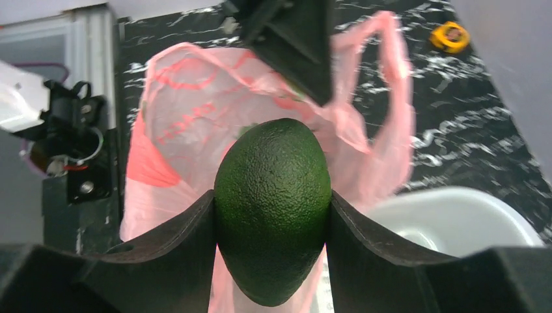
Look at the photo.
pixel (153, 108) distance from viewpoint (meters):
0.27
estimated depth of pixel (532, 199) (meters):
0.48
distance to pixel (262, 68) minus distance to pixel (207, 197) (meters):
0.11
